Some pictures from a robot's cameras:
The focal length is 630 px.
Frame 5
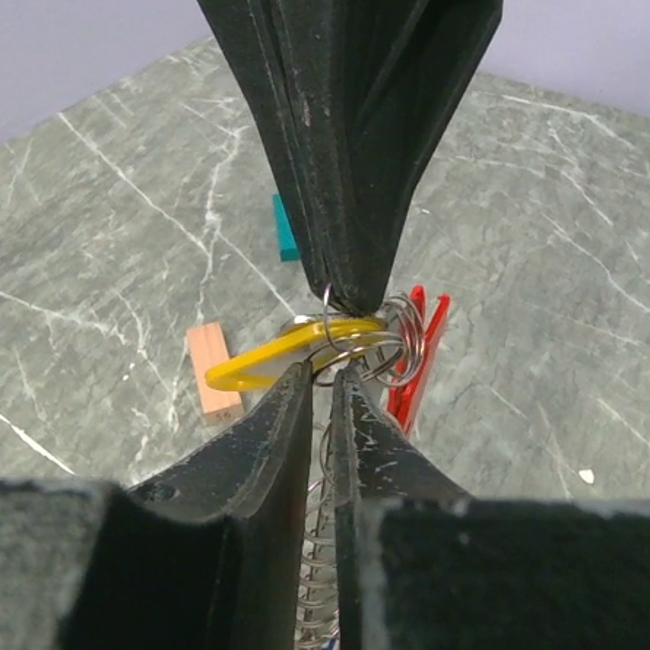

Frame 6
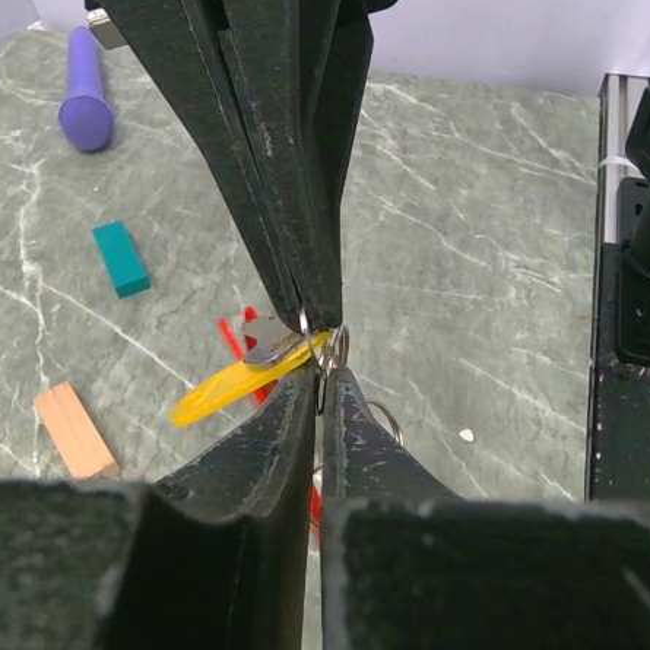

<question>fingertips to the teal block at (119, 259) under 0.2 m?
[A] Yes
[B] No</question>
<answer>[B] No</answer>
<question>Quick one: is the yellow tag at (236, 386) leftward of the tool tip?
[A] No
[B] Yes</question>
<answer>[B] Yes</answer>
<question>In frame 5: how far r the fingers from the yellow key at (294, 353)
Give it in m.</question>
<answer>0.010 m</answer>
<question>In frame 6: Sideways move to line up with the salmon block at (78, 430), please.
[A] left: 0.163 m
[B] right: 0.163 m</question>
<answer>[A] left: 0.163 m</answer>
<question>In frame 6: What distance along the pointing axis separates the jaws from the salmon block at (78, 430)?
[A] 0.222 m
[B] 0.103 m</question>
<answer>[B] 0.103 m</answer>
